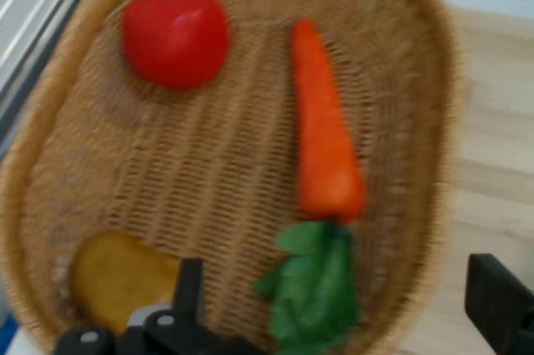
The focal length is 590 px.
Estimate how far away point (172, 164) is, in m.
0.43
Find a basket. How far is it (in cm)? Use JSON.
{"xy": [188, 172], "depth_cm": 42.6}
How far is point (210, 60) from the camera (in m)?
0.42
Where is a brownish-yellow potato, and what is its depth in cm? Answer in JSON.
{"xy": [121, 276], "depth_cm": 34.6}
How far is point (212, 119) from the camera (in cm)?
44.5
